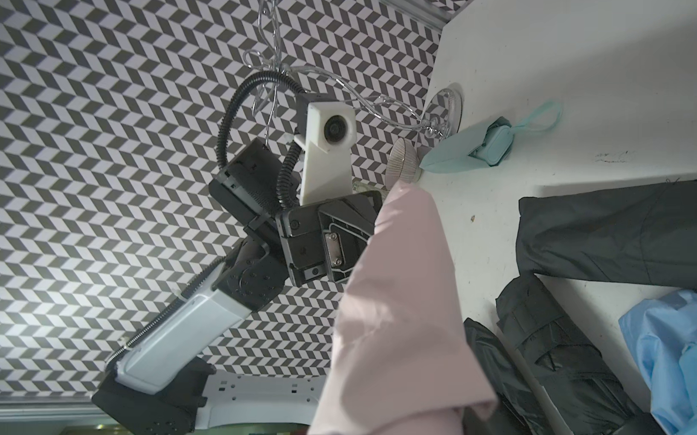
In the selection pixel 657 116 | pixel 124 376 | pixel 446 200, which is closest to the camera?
pixel 657 116

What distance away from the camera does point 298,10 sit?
62.0 cm

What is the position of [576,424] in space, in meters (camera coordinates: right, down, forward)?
(0.172, 0.146, 0.186)

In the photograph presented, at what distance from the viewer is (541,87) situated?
0.337m

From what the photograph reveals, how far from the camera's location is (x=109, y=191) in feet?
2.058

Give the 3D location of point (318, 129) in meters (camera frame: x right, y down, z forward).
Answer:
(-0.021, -0.063, 0.234)

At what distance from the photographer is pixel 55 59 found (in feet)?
1.882

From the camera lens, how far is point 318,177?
0.255 m

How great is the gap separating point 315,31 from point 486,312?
1.982ft

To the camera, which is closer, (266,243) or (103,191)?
(266,243)

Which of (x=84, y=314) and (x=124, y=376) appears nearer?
(x=124, y=376)

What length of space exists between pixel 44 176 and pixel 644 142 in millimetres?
885

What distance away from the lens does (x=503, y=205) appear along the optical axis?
351 millimetres

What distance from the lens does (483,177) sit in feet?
1.323

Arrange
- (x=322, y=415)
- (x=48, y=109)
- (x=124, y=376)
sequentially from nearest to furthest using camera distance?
(x=322, y=415) → (x=124, y=376) → (x=48, y=109)

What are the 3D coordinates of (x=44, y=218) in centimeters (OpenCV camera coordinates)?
(-56.7, 0.6, 61.7)

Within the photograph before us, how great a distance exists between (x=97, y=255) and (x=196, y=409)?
0.417m

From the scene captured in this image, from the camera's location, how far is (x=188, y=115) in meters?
0.624

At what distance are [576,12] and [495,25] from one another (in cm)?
16.6

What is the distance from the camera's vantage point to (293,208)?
25.1 cm

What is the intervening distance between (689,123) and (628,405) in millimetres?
198

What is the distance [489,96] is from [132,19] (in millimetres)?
630

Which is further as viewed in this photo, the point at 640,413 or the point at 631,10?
the point at 631,10
